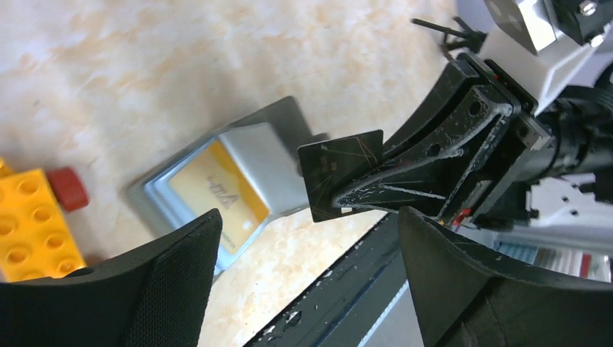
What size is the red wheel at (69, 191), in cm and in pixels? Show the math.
True size ≈ 2.5 cm
Opposite edges: (58, 169), (78, 208)
Size in the image = √((78 - 58)² + (208 - 169)²) = 44 px
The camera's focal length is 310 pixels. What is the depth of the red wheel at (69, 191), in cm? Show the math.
Distance = focal length · true size / size in the image = 310 · 2.5 / 44 = 17.6 cm
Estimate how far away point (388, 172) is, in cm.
20.3
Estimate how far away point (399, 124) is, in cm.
48.1
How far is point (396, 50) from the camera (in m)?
0.472
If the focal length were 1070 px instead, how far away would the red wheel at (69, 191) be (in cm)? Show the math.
Distance = focal length · true size / size in the image = 1070 · 2.5 / 44 = 60.8 cm
